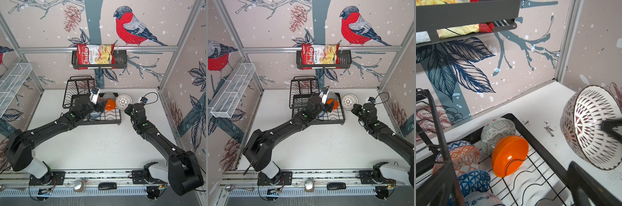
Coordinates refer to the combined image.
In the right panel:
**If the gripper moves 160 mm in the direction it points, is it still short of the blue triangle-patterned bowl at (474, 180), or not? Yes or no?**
No

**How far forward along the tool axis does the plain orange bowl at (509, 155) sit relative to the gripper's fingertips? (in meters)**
0.161 m

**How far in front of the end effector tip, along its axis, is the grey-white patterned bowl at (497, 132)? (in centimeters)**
20.3 cm

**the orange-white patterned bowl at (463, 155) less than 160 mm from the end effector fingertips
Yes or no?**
No

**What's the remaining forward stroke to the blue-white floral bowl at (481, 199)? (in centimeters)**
5.0 cm

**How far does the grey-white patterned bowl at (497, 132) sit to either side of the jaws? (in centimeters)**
Left 3.3 cm

